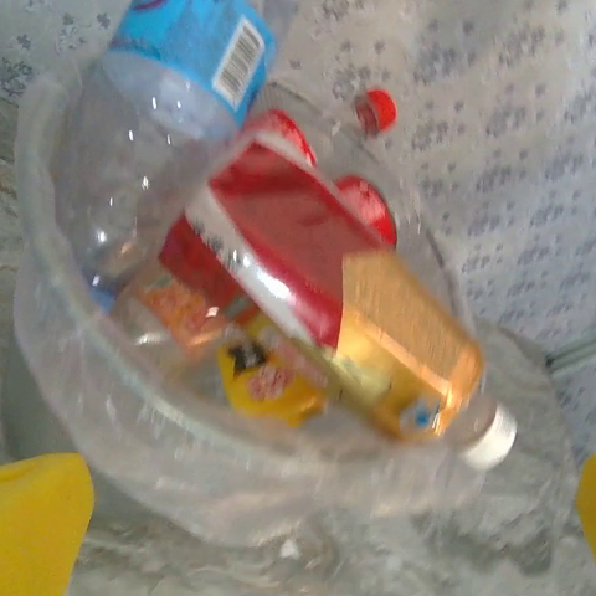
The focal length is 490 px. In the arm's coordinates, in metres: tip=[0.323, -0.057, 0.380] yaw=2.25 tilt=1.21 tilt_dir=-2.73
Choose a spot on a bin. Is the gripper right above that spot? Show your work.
Bin: pixel (111, 424)
Going straight down, the gripper lands: below the image
Offset right in the image ≈ -0.025 m
Offset up in the image ≈ 0.044 m
Image right, in the arm's axes = (cos(yaw), sin(yaw)) = (cos(2.25), sin(2.25)) = (-0.628, 0.778)
Image up, in the arm's axes = (-sin(yaw), cos(yaw)) = (-0.778, -0.628)
Move = offset right × image right + offset up × image up = -0.025 × (-0.628, 0.778) + 0.044 × (-0.778, -0.628) = (-0.019, -0.047) m
New position = tip + move = (0.323, -0.057) + (-0.019, -0.047) = (0.304, -0.104) m
Length of the move = √((-0.019)² + (-0.047)²) = 0.051 m
Lined up (within 0.02 m)? 0.051 ≥ 0.02, so no
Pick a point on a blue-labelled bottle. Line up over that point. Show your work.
Blue-labelled bottle: pixel (190, 51)
Going straight down, the gripper lands: below the image
Offset right in the image ≈ -0.049 m
Offset up in the image ≈ 0.184 m
Image right, in the arm's axes = (cos(yaw), sin(yaw)) = (cos(2.25), sin(2.25)) = (-0.628, 0.778)
Image up, in the arm's axes = (-sin(yaw), cos(yaw)) = (-0.778, -0.628)
Move = offset right × image right + offset up × image up = -0.049 × (-0.628, 0.778) + 0.184 × (-0.778, -0.628) = (-0.112, -0.154) m
New position = tip + move = (0.323, -0.057) + (-0.112, -0.154) = (0.211, -0.211) m
Length of the move = √((-0.112)² + (-0.154)²) = 0.190 m
Lined up before moving (within 0.02 m)? 0.190 ≥ 0.02, so no
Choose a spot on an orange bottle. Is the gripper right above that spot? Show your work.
Orange bottle: pixel (414, 354)
Going straight down, the gripper lands: below the image
Offset right in the image ≈ 0.070 m
Offset up in the image ≈ 0.075 m
Image right, in the arm's axes = (cos(yaw), sin(yaw)) = (cos(2.25), sin(2.25)) = (-0.628, 0.778)
Image up, in the arm's axes = (-sin(yaw), cos(yaw)) = (-0.778, -0.628)
Move = offset right × image right + offset up × image up = 0.070 × (-0.628, 0.778) + 0.075 × (-0.778, -0.628) = (-0.102, 0.007) m
New position = tip + move = (0.323, -0.057) + (-0.102, 0.007) = (0.221, -0.050) m
Length of the move = √((-0.102)² + 0.007²) = 0.102 m
Lined up (within 0.02 m)? 0.102 ≥ 0.02, so no
